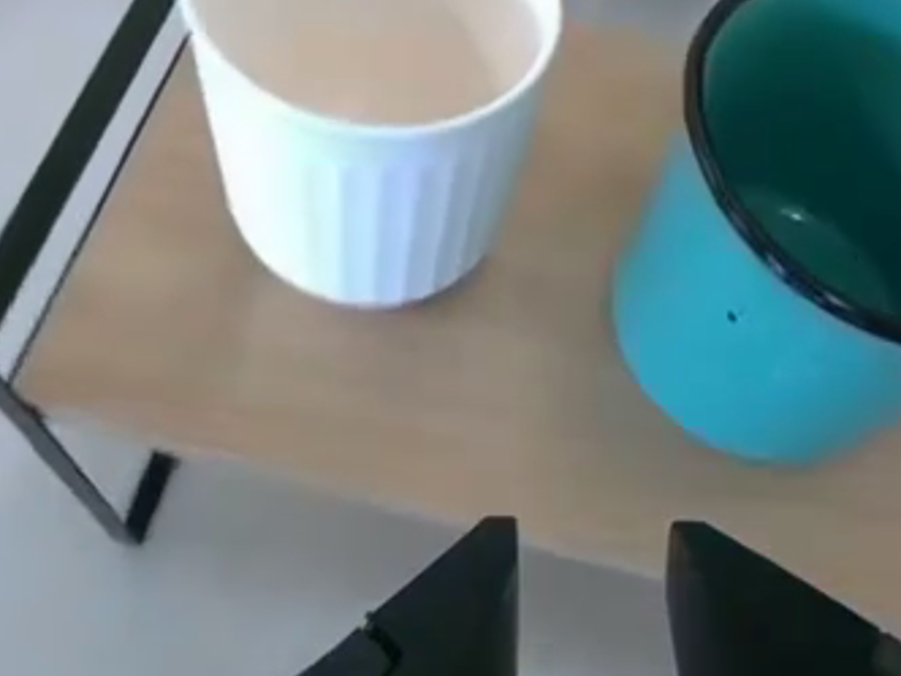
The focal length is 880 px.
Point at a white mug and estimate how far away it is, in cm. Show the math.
Position in the image: (367, 194)
Edge pixels: (207, 105), (535, 105)
Apparent span = 535 − 207 = 328 px
Actual span ≈ 7.5 cm
Distance from the camera = focal length × actual span ÷ apparent span = 880 × 7.5 ÷ 328 = 20.1 cm
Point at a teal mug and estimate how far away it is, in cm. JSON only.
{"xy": [886, 240], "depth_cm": 27.6}
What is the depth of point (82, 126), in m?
0.238
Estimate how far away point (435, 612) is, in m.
0.078
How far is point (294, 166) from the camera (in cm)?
19.7
